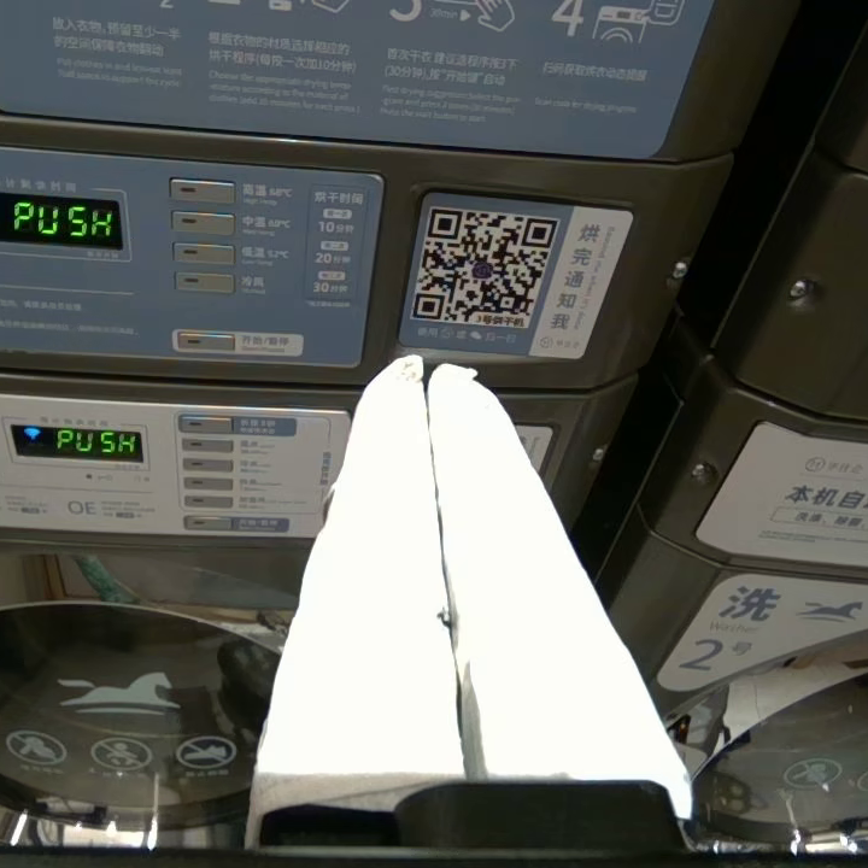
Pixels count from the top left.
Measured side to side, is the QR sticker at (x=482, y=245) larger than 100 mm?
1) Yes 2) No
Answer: 2)
